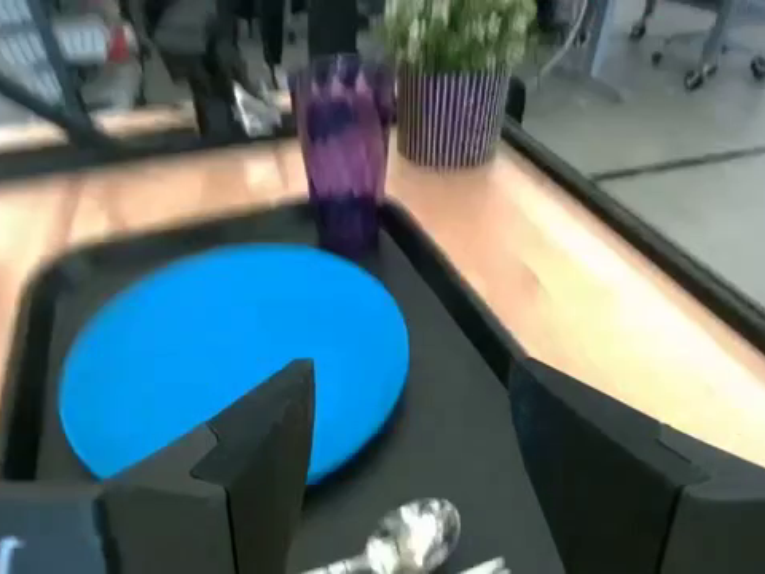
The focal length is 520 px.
Aligning the claw with the cup seen at 343,88 in the gripper's frame takes 2.5 cm to the left and 6.5 cm up.
The alignment correction needed for the spoon seen at 413,539 in the tool frame is 1.7 cm to the right and 15.8 cm down.
Along the camera's viewing axis, the spoon seen at 413,539 is 27.0 cm out.
